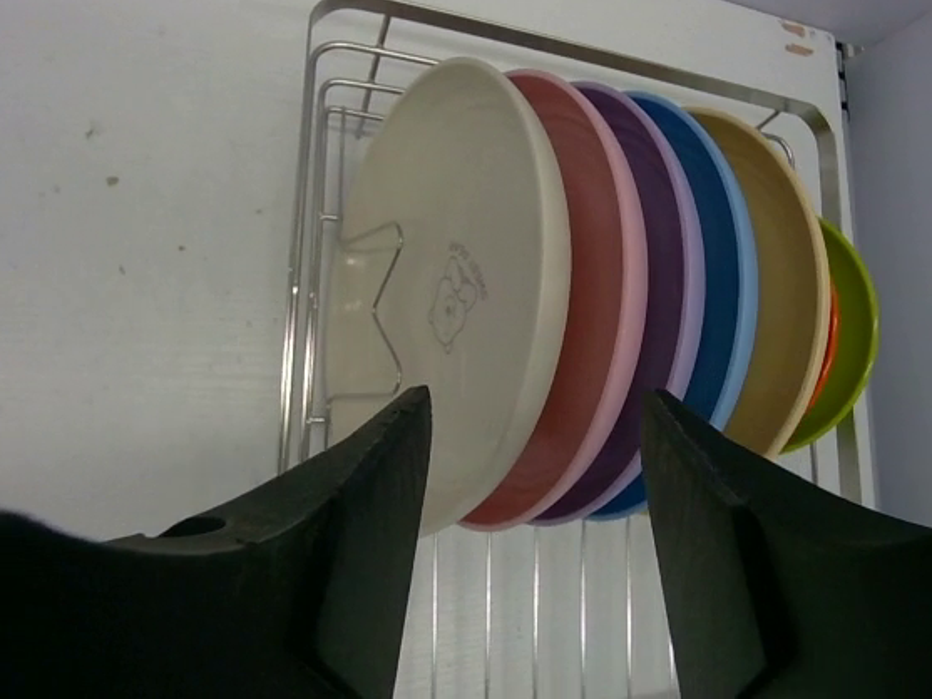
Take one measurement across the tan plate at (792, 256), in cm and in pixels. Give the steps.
Real size ≈ 13.3 cm
Edges: (751, 128), (787, 440)
Size in pixels = √((787 - 751)² + (440 - 128)²) = 314 px
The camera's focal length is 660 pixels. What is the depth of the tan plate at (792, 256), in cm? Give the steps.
Distance = focal length × real size / size in pixels = 660 × 13.3 / 314 = 28.0 cm
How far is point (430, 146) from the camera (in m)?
0.29
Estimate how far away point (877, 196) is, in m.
0.58
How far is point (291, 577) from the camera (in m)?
0.06
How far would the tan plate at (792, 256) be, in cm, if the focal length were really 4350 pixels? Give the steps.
Distance = focal length × real size / size in pixels = 4350 × 13.3 / 314 = 184.3 cm
